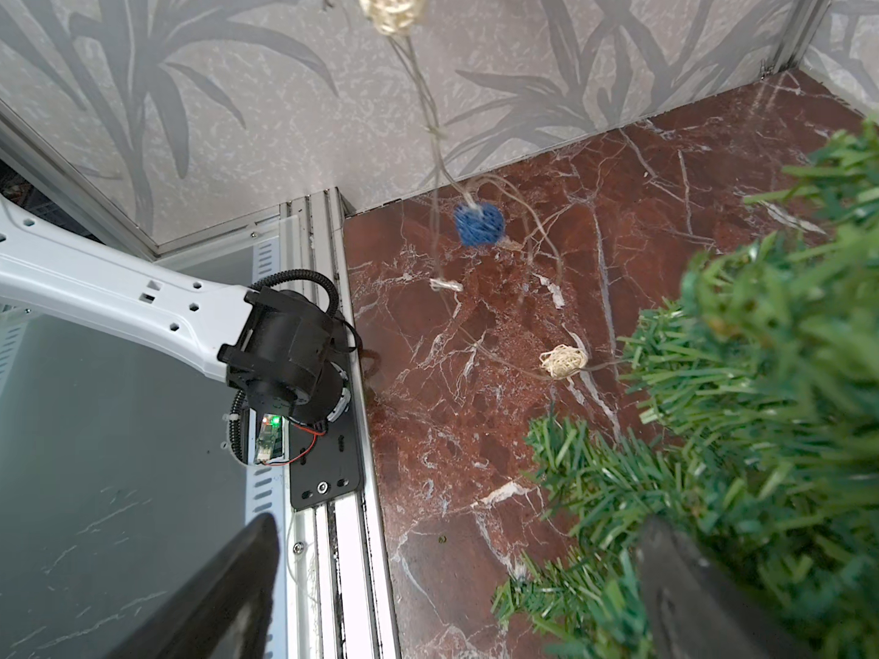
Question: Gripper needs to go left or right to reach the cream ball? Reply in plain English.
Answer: Measured against the claw, the cream ball lies right.

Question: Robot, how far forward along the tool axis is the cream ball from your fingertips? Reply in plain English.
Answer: Counting only the direction the gripper points, the cream ball is ahead of the jaw tips by 291 millimeters.

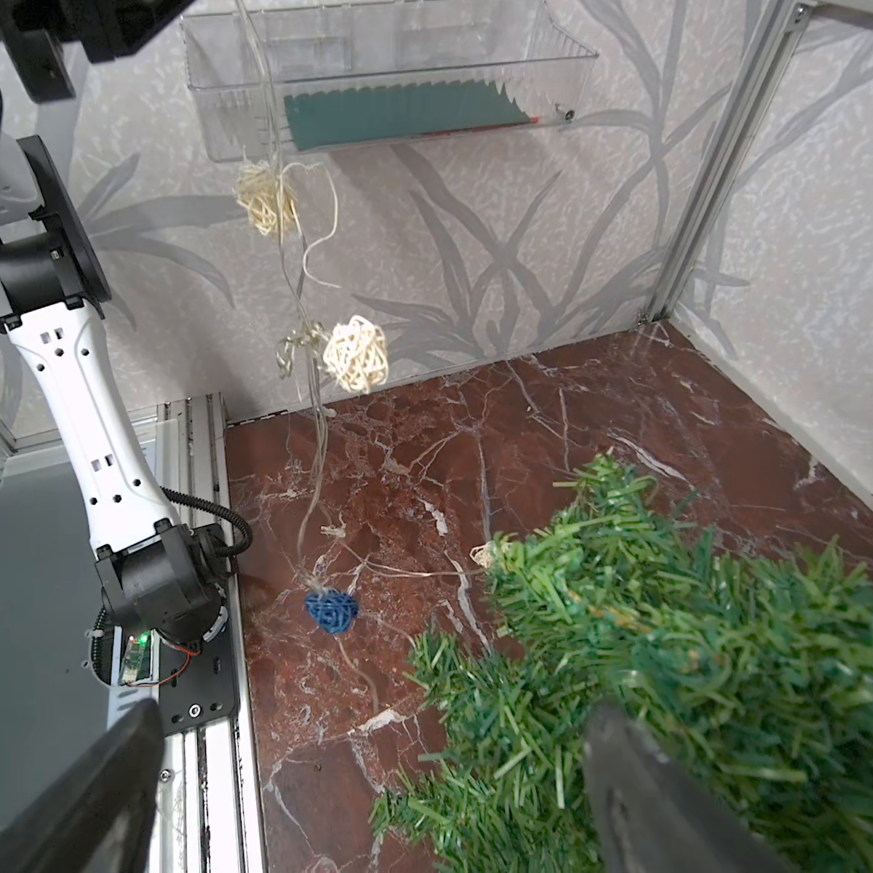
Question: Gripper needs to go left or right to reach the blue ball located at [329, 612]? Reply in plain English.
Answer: Measured against the claw, the blue ball located at [329, 612] lies left.

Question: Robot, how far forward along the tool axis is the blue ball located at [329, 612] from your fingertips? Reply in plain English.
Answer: Counting only the direction the gripper points, the blue ball located at [329, 612] is ahead of the jaw tips by 317 millimeters.

